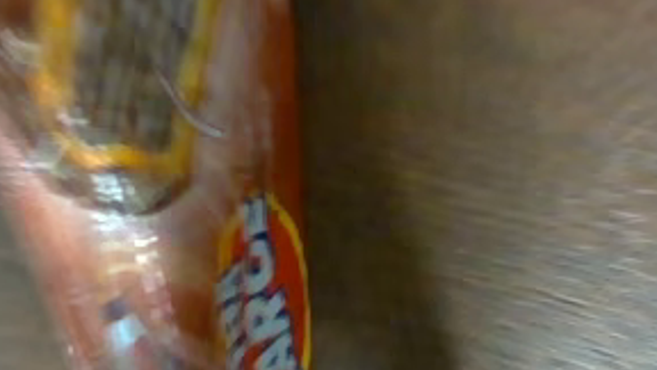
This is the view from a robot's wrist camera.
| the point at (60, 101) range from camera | 0.083 metres |
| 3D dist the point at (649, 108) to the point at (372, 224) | 0.037 metres |
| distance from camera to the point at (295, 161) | 0.092 metres |
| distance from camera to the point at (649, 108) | 0.099 metres |
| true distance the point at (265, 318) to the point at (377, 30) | 0.039 metres |
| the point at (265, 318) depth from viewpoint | 0.087 metres |
